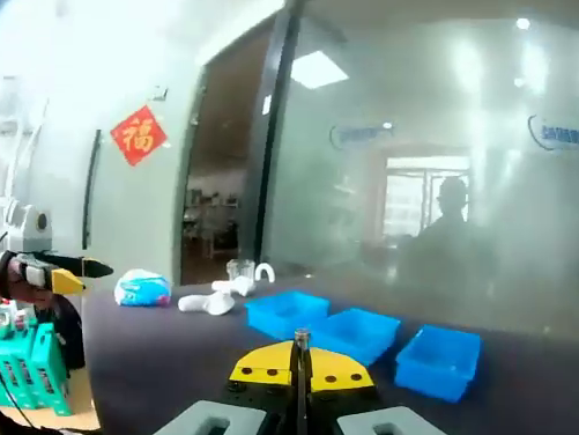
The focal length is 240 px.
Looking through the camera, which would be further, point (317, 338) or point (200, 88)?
point (200, 88)

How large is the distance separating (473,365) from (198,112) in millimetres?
2015

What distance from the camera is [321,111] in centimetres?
84.3

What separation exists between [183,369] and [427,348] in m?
0.41

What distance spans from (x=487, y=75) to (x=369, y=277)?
71.4cm

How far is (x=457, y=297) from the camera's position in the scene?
0.50 m

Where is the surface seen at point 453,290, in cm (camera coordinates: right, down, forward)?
(42.0, 18.6, 50.8)

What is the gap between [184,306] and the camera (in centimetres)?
49.7

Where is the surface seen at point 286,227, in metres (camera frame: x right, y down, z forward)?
(-0.013, 0.037, 0.927)

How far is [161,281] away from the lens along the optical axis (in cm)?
51.9

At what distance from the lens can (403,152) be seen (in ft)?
2.06

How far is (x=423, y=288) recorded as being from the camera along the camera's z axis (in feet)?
1.86

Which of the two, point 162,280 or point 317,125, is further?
point 317,125

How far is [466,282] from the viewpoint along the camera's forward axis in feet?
1.60

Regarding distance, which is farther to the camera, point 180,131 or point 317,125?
point 180,131

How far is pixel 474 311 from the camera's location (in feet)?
1.51

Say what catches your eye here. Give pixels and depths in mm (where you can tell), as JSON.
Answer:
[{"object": "thin metal screw", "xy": [301, 341], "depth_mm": 107}, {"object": "green crate", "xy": [12, 367]}, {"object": "bins", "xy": [286, 312]}]

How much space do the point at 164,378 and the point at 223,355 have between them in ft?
0.38
